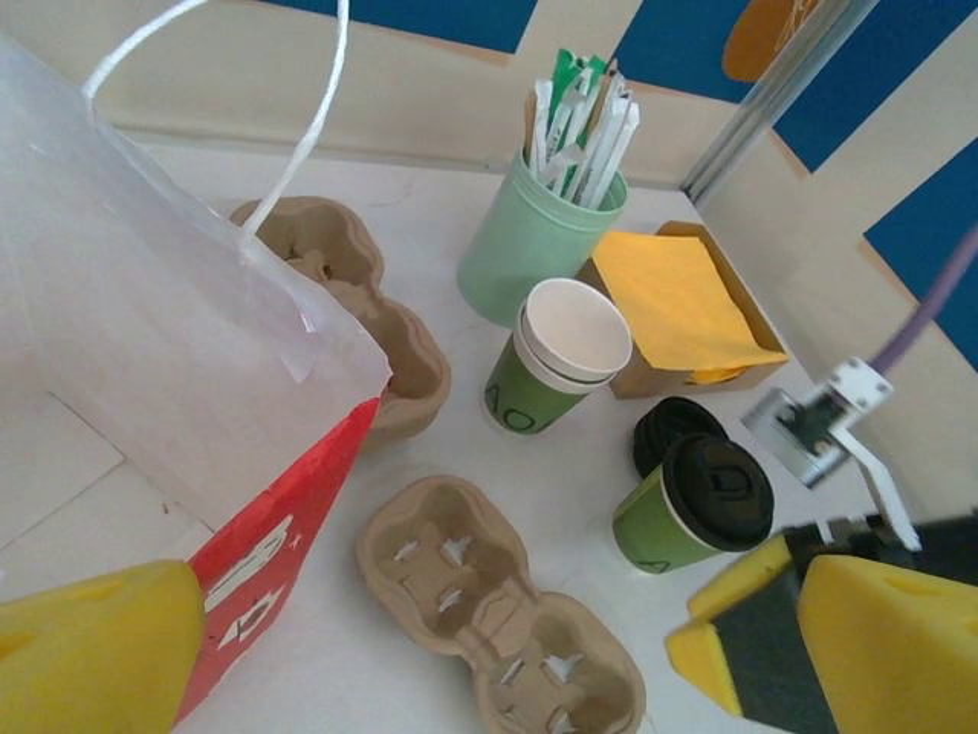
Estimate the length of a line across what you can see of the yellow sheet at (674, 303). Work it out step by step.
Physical size ≈ 20.2 cm
Edge pixels: (622, 232), (730, 378)
Apparent size = sqrt((730 - 622)^2 + (378 - 232)^2) = 182 px
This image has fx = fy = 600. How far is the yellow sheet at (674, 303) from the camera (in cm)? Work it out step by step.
Distance from the camera = focal length * physical size / apparent size = 600 * 20.2 / 182 = 66.6 cm
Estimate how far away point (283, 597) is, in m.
0.301
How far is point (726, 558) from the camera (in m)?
0.534
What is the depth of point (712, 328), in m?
0.662
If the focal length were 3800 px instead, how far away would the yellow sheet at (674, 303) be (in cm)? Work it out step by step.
Distance from the camera = focal length * physical size / apparent size = 3800 * 20.2 / 182 = 421.8 cm
